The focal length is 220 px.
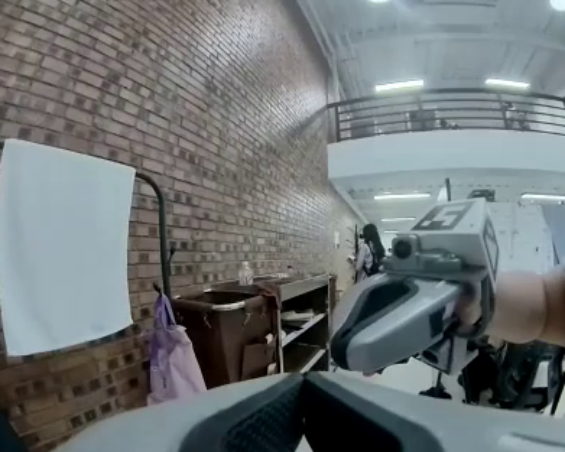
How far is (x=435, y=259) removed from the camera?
165 millimetres

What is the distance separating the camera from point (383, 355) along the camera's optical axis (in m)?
0.109

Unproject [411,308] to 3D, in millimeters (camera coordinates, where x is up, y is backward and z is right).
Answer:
(-53, -124, 86)

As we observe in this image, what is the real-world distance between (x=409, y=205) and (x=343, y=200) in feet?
5.608

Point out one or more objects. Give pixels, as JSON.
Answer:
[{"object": "white cloth", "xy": [64, 243]}]

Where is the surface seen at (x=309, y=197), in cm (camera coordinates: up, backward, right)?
(36.2, -270.9, 33.4)

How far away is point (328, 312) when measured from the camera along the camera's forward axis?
1592 mm

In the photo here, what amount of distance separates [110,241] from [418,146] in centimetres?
364.9

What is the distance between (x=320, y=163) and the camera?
311.2 cm

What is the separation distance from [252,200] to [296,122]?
1.356 metres

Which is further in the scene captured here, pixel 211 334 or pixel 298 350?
pixel 298 350

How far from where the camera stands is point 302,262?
240.1cm

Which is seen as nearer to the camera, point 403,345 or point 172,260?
point 403,345

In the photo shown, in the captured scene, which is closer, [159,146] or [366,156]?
[159,146]

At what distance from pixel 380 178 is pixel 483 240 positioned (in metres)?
3.563

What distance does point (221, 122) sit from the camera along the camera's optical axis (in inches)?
55.99

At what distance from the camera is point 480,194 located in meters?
2.619

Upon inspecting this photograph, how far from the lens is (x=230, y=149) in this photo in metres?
1.489
